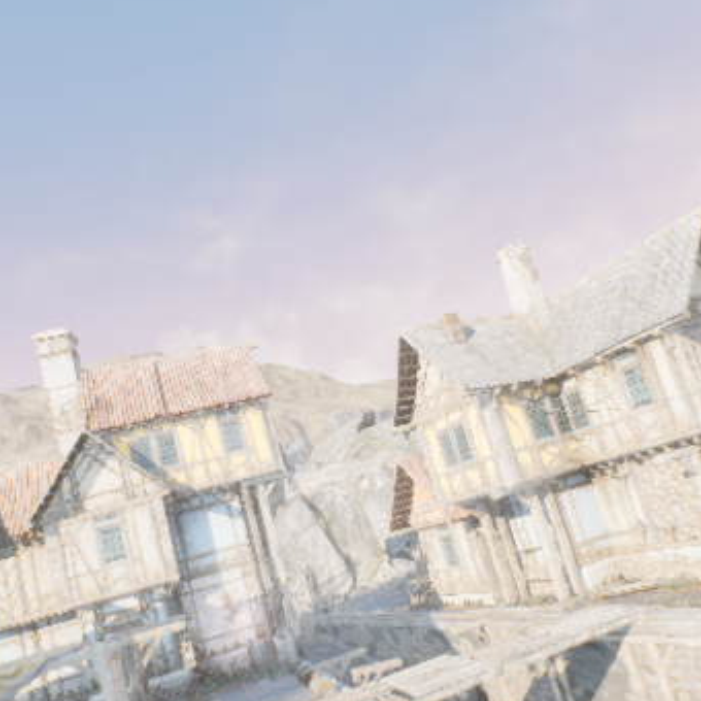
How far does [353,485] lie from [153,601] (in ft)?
136

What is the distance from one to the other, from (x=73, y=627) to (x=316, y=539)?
126 feet

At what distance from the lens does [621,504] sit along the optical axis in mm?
20663

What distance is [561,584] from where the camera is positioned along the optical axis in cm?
1978

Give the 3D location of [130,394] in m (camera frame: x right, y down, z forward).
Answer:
(-8.63, 1.89, 25.71)

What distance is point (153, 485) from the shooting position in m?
23.6

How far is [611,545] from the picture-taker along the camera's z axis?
2113 centimetres

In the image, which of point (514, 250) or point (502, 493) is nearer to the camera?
point (502, 493)

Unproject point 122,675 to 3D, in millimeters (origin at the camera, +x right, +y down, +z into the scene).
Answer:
(-6180, 8858, 16998)

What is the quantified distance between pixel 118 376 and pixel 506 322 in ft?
50.4

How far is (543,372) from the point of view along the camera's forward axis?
70.1 feet

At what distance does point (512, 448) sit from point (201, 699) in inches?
515

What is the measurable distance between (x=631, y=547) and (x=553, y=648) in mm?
6945

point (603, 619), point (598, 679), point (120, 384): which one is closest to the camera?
point (603, 619)

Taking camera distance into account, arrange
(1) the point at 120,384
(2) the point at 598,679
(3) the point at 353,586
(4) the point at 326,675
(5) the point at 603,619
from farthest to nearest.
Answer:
(3) the point at 353,586, (1) the point at 120,384, (4) the point at 326,675, (2) the point at 598,679, (5) the point at 603,619

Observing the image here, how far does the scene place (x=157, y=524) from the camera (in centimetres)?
2305

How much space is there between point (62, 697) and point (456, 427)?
664 inches

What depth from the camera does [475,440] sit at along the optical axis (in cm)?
2094

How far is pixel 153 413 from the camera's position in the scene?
24.4m

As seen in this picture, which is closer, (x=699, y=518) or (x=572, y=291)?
(x=699, y=518)

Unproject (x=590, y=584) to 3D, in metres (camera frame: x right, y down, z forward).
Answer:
(7.47, 7.40, 20.02)

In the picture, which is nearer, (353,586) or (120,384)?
(120,384)

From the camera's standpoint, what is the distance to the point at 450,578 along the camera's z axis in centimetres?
2638
